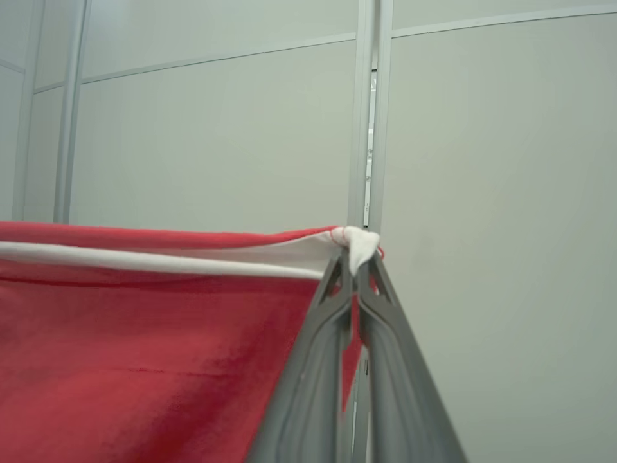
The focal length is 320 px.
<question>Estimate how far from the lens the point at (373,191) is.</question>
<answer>66.8 cm</answer>
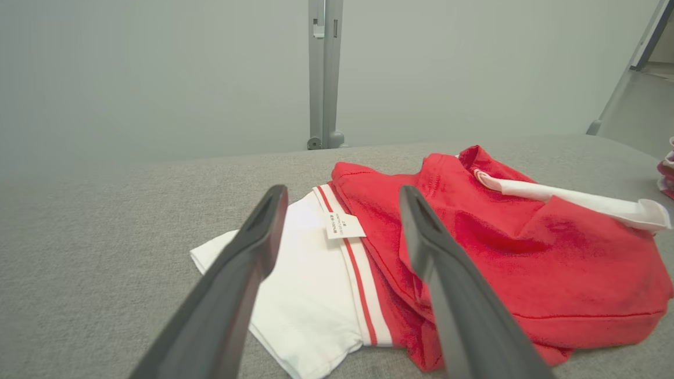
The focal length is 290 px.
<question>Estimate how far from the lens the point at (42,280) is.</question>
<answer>20.0 cm</answer>
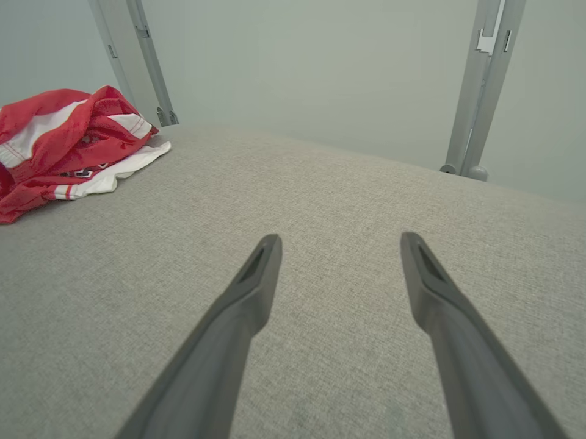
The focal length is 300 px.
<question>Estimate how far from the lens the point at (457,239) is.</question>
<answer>24.4 cm</answer>
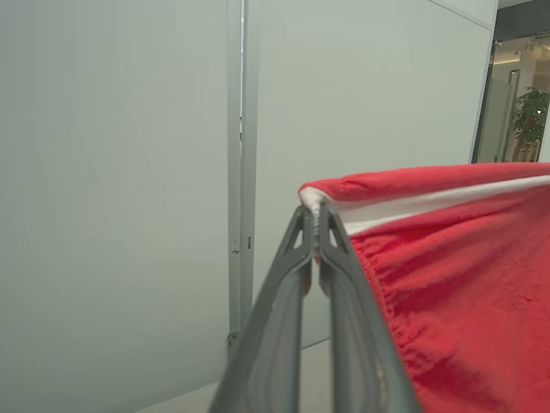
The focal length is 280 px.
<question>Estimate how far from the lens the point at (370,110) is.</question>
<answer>82.3 cm</answer>
